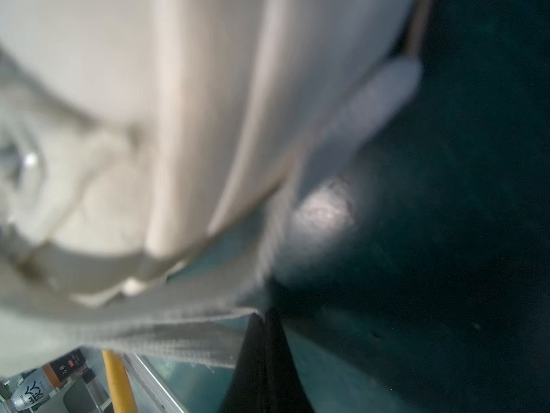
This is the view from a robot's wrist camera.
The scene depth at point column 323, row 310 is 9 centimetres.
Measured from the camera, the closer of point column 526, row 109 and point column 256, row 367 is point column 526, row 109.
The range from the camera to point column 324, row 338 is 9 centimetres.
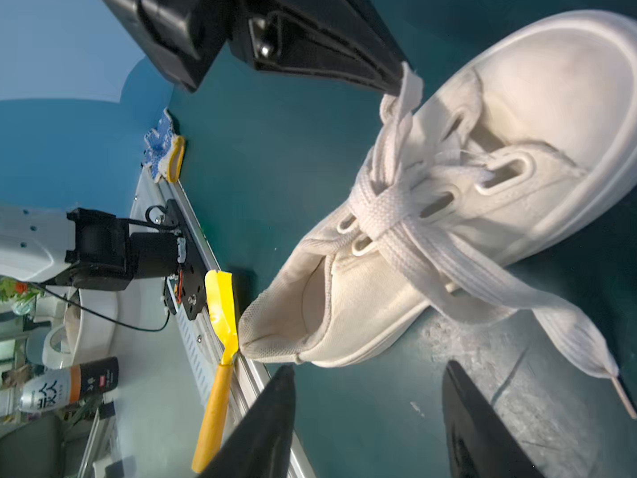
The scene depth at point column 429, row 459 is 20 centimetres.
Measured from the camera, the closer of point column 213, row 474 and point column 61, row 365 is point column 213, row 474.
The range from the camera to point column 80, row 255 is 38 centimetres.
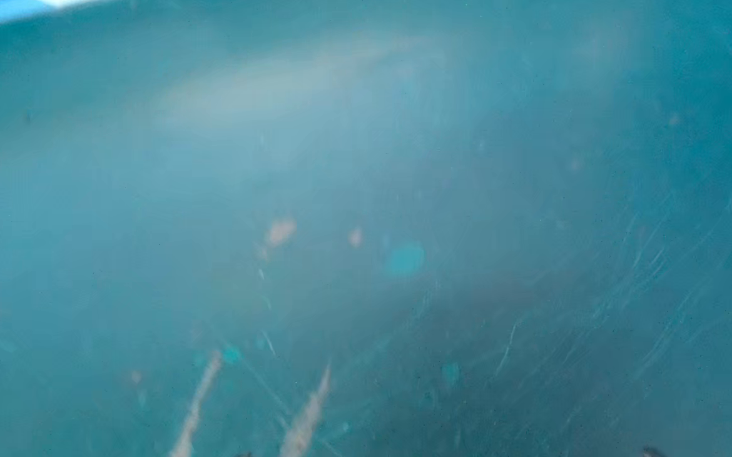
The scene depth at point column 103, row 36 is 37 centimetres.
Measured from the camera, the closer of point column 186, row 249 and point column 49, row 19 is point column 186, row 249.
The range from the camera to point column 1, row 421 is 21 centimetres.
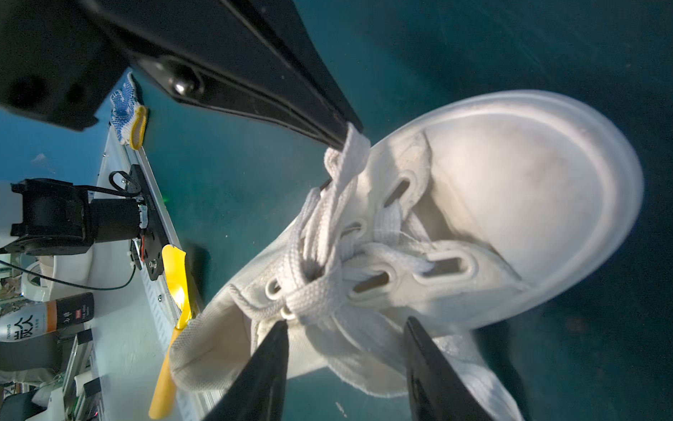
The scene depth at point column 546, row 143 is 8 centimetres.
The range from the camera to point column 598, row 353 is 11 centimetres.
